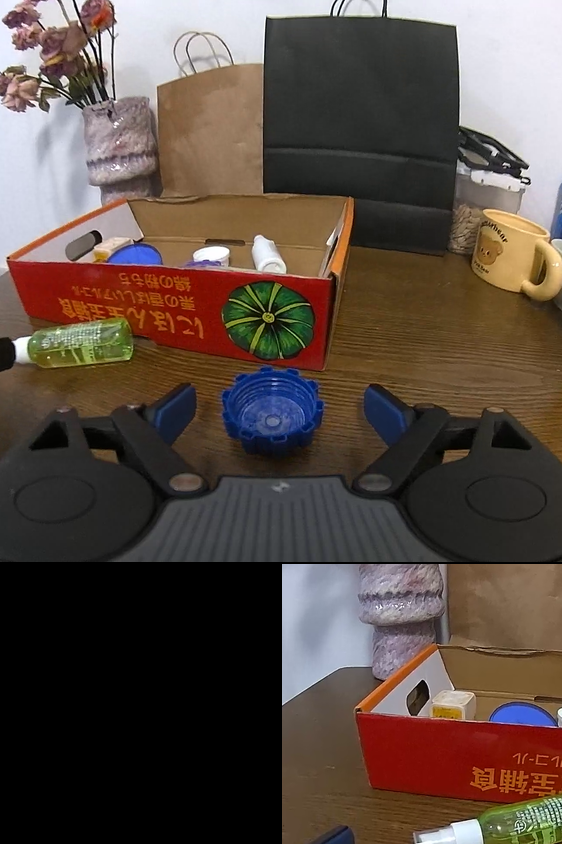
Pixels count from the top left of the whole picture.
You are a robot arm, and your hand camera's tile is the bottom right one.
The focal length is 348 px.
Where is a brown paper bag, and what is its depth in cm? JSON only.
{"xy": [514, 577], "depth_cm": 46.1}
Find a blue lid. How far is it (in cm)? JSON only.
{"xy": [521, 714], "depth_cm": 32.2}
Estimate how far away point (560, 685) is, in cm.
43.7
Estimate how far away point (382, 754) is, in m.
0.261
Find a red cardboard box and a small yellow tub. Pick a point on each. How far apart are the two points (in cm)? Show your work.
Red cardboard box: at (561, 767), depth ≈ 23.7 cm
Small yellow tub: at (452, 705), depth ≈ 35.4 cm
Offset in the image plane ≈ 9.8 cm
Depth offset = 35.4 − 23.7 = 11.7 cm
Distance = √(offset in the image plane² + depth offset²) = √(9.8² + 11.7²) = 15.3 cm
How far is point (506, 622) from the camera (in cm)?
48.9
